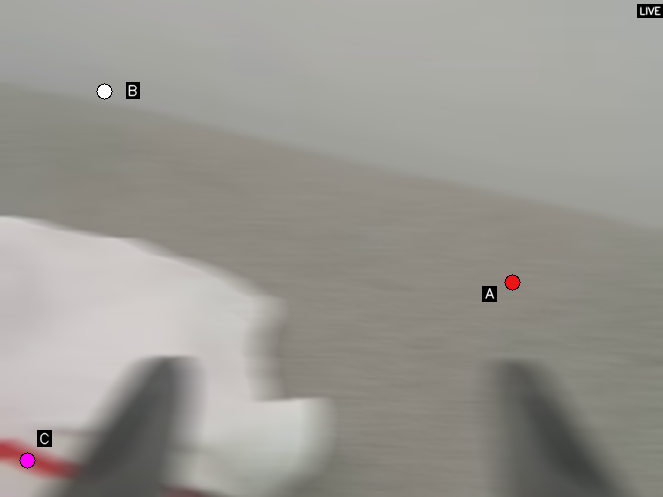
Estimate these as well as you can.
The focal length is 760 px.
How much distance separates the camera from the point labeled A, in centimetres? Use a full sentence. Seen from the camera, the point labeled A lies at a depth of 32.0 cm.
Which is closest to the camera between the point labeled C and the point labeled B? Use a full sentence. Looking at the point labeled C and the point labeled B, the camera sits closer to the point labeled C.
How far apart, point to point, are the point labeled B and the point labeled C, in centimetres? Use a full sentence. Going straight from the point labeled B to the point labeled C covers 58.5 cm.
